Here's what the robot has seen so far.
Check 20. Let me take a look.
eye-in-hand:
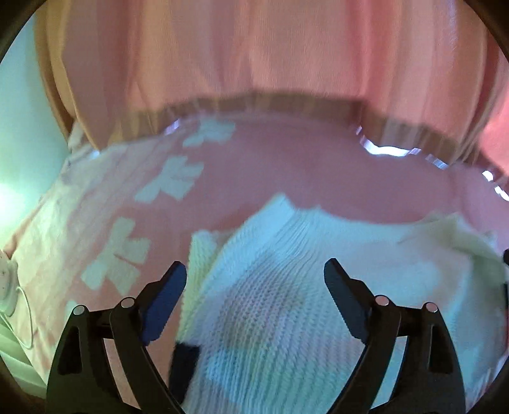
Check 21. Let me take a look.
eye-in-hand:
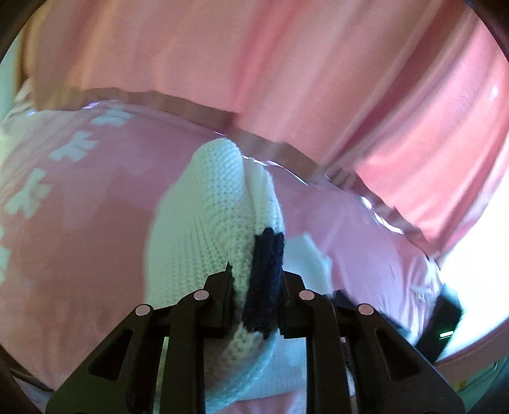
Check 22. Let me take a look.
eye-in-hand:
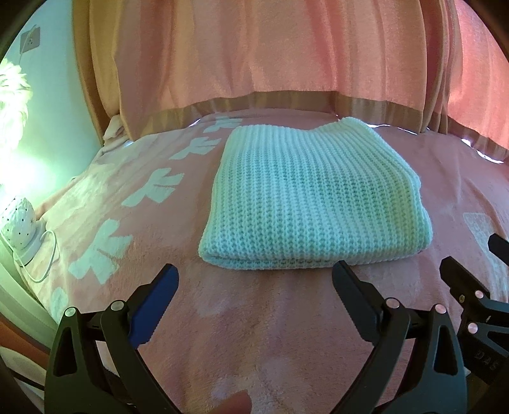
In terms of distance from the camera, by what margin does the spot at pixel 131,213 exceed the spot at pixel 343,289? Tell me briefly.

Approximately 18.2 centimetres.

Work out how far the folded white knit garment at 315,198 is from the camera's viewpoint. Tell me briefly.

I'd say 16.7 centimetres.

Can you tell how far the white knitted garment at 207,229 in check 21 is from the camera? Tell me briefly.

11.2 centimetres from the camera.

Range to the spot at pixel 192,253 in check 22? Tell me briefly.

I'd say 20.7 centimetres.

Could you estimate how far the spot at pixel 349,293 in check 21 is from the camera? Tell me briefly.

Depth: 35.2 centimetres.

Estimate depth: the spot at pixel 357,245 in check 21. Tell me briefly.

46.6 centimetres from the camera.

